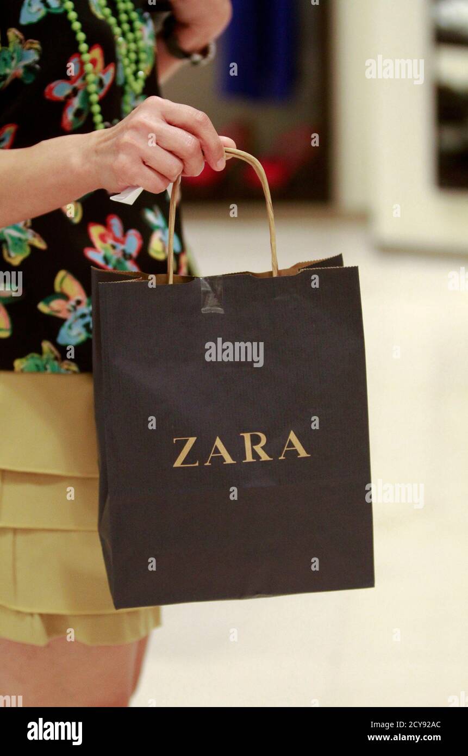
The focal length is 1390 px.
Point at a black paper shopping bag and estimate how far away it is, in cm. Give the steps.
Location: (233, 433)
Edge pixels: (229, 149), (233, 596)
Span in the image = √((233 − 229)² + (596 − 149)²) = 447 px
Actual span ≈ 35.5 cm
Depth = focal length × actual span ÷ span in the image = 1390 × 35.5 ÷ 447 = 110.4 cm
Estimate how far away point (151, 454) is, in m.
1.093
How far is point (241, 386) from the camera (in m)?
1.100
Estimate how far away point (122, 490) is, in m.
1.091
